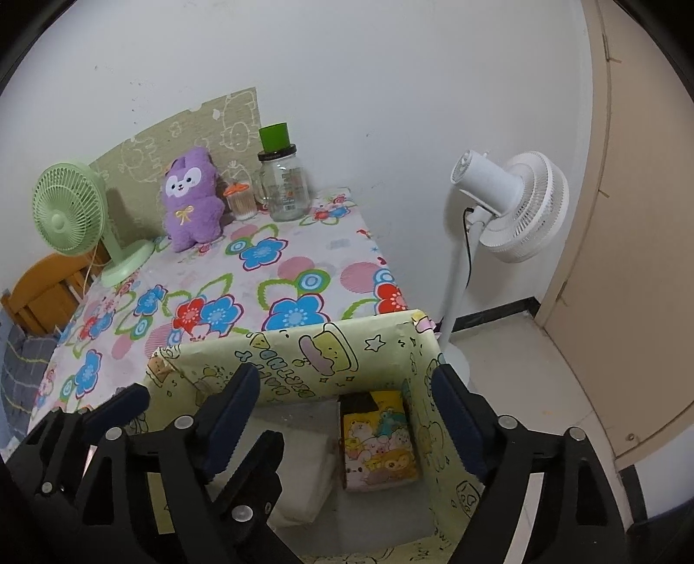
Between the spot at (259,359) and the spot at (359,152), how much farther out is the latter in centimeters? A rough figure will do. Around 39 centimeters.
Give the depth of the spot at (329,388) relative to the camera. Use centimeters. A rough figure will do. Around 19 centimeters.
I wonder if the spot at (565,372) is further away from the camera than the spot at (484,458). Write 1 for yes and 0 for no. 1
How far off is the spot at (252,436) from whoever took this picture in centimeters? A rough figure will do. Around 18 centimeters.
